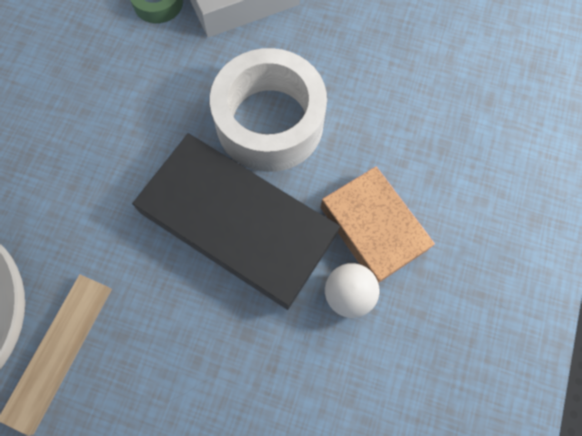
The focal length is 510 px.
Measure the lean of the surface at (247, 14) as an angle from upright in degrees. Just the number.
0

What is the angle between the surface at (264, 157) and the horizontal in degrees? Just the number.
90

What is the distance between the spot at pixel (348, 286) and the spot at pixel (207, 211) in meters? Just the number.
0.143

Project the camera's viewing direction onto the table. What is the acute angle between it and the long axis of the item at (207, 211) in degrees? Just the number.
59

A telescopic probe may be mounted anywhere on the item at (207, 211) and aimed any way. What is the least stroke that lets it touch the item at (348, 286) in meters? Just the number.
0.015

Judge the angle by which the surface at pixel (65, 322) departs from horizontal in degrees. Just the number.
0

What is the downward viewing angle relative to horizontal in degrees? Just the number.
72

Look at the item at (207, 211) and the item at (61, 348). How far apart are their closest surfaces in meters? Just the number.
0.071

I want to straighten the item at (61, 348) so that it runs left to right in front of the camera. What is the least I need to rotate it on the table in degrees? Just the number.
67

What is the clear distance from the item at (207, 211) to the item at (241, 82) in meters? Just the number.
0.010

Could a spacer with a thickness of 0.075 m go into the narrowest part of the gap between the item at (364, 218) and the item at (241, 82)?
no

